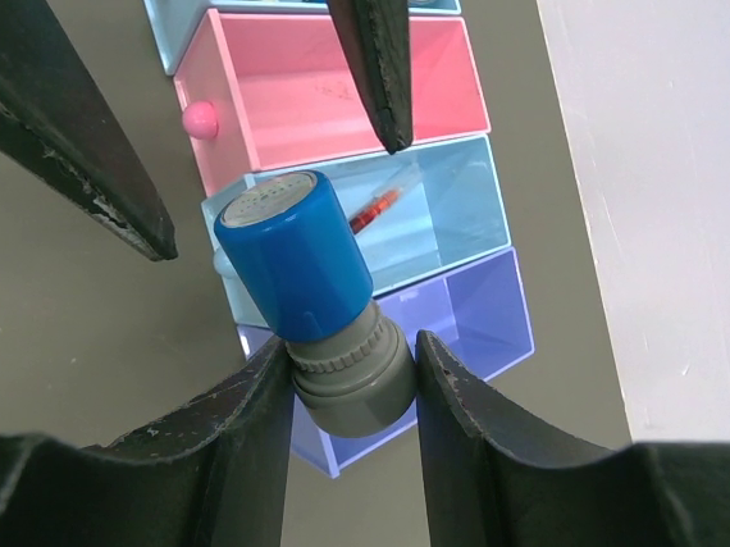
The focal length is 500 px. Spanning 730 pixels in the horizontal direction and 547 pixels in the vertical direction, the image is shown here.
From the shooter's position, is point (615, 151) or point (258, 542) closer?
point (258, 542)

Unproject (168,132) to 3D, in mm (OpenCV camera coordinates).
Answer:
(-111, -80, 284)

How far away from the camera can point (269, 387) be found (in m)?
0.103

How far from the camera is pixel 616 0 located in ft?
1.373

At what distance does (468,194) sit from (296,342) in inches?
9.81

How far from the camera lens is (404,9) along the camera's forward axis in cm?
8.7

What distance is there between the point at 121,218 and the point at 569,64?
18.81 inches

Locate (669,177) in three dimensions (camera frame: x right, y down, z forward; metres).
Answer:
(0.260, -0.082, 0.423)

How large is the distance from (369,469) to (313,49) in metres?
0.273

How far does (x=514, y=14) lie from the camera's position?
45.3 centimetres

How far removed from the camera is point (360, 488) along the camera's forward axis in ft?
1.104

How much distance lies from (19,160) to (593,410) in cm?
51.4

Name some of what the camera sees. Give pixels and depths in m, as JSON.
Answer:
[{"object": "pink bin", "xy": [320, 94], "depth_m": 0.336}, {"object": "purple bin", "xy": [473, 313], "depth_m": 0.368}]

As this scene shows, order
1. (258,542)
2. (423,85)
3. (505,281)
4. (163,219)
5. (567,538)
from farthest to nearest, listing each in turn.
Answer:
1. (423,85)
2. (505,281)
3. (163,219)
4. (258,542)
5. (567,538)

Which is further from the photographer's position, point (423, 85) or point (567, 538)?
point (423, 85)

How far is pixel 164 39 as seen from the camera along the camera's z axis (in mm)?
277

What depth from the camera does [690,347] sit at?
0.445 metres

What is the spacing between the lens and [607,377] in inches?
19.67
